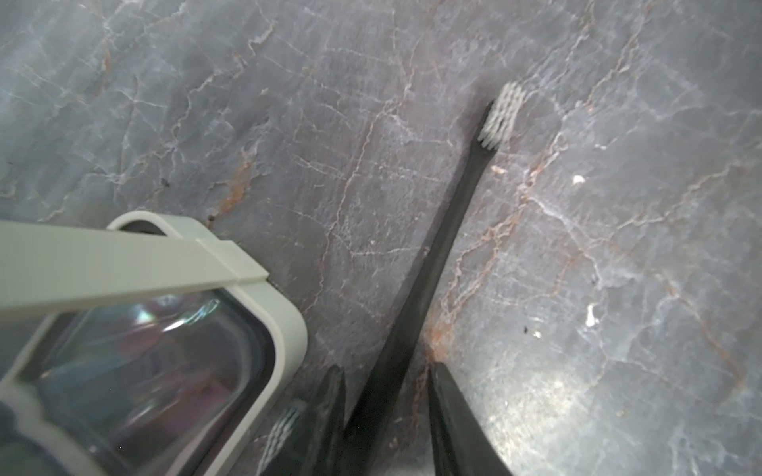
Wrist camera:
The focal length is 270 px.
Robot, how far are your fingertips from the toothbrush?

1.1 cm

